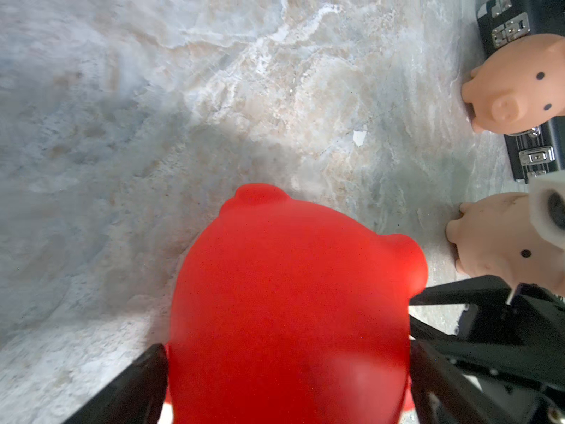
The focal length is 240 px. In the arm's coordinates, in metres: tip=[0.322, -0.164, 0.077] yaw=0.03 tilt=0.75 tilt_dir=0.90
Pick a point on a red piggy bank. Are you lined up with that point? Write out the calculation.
Red piggy bank: at (270, 342)
Going straight down, the gripper lands at: (285, 351)
Offset right in the image ≈ -0.013 m
Offset up in the image ≈ 0.010 m
Image right, in the arm's axes = (cos(yaw), sin(yaw)) = (cos(0.03), sin(0.03)) = (1.000, 0.030)
Image up, in the arm's axes = (-sin(yaw), cos(yaw)) = (-0.030, 1.000)
Move = offset right × image right + offset up × image up = -0.013 × (1.000, 0.030) + 0.010 × (-0.030, 1.000) = (-0.013, 0.010) m
Goal = tip + move = (0.322, -0.164) + (-0.013, 0.010) = (0.309, -0.154) m
Length of the move = √((-0.013)² + 0.010²) = 0.016 m
Lined up (within 0.02 m)? 0.016 < 0.02, so yes
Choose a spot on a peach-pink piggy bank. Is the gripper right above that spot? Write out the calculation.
Peach-pink piggy bank: at (522, 89)
Going straight down, the gripper lands at: (285, 351)
Offset right in the image ≈ 0.334 m
Offset up in the image ≈ 0.208 m
Image right, in the arm's axes = (cos(yaw), sin(yaw)) = (cos(0.03), sin(0.03)) = (1.000, 0.030)
Image up, in the arm's axes = (-sin(yaw), cos(yaw)) = (-0.030, 1.000)
Move = offset right × image right + offset up × image up = 0.334 × (1.000, 0.030) + 0.208 × (-0.030, 1.000) = (0.328, 0.218) m
Goal = tip + move = (0.322, -0.164) + (0.328, 0.218) = (0.650, 0.054) m
Length of the move = √(0.328² + 0.218²) = 0.394 m
Lined up (within 0.02 m)? 0.394 ≥ 0.02, so no
